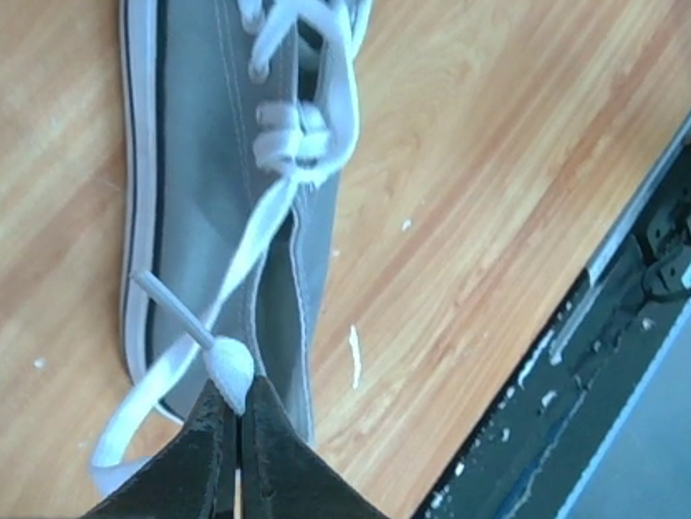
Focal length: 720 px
Question: Tell me how far into the scene the surface at (652,317) sits, measured from the camera. [m] Number only.
Answer: 0.545

Question: If you measured from the camera, would the surface at (492,227) or the surface at (60,224) be closer?
Answer: surface at (60,224)

Question: Where along the depth axis is the surface at (469,100), counting from the camera? [m] Number only.
Answer: 0.391

Question: Depth estimate for the surface at (274,430), please. [m] Number only.
Answer: 0.108

Question: ok so the surface at (436,262) and the surface at (158,178), which one is further away from the camera in this shot
Answer: surface at (436,262)

Question: How long would a straight line from the surface at (492,227) to the surface at (158,178) be? [m] Number only.
Answer: 0.224

